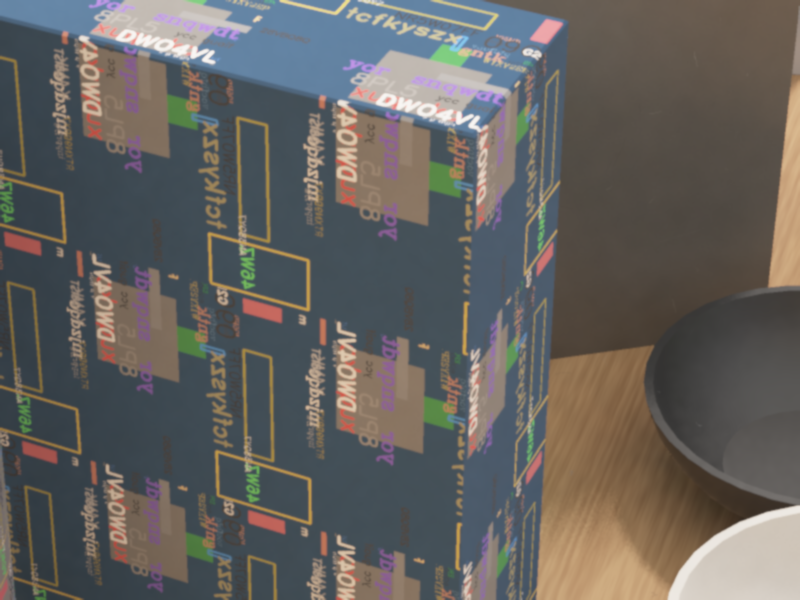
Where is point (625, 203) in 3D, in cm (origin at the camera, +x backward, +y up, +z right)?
(-92.1, 3.2, 7.6)

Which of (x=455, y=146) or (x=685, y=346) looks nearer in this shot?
(x=455, y=146)

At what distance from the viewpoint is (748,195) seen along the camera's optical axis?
3.057ft

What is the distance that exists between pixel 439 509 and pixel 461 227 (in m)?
0.09

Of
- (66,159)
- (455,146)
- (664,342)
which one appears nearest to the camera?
(455,146)

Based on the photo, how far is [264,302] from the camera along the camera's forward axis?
0.72 metres

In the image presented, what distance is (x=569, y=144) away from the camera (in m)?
0.90

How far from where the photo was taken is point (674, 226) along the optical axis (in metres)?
0.93

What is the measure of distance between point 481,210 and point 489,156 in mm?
14

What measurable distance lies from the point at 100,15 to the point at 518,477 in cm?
17.7

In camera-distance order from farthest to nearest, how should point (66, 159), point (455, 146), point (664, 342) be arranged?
point (664, 342) → point (66, 159) → point (455, 146)

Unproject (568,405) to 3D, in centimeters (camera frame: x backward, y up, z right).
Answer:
(-93.1, -3.6, 5.7)

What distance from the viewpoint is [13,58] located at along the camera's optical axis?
27.84 inches

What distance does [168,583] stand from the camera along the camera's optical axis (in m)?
0.79

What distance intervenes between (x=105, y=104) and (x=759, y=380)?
307mm

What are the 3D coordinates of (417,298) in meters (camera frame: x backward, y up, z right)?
(-0.693, 0.000, 0.004)

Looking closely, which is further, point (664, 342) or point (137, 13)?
point (664, 342)

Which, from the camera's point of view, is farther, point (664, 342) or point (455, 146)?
point (664, 342)

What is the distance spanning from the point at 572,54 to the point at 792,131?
0.22 meters

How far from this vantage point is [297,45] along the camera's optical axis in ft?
2.27

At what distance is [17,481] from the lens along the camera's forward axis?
79.4 cm

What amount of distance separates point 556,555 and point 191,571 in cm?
13.8

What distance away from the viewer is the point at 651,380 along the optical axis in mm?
884
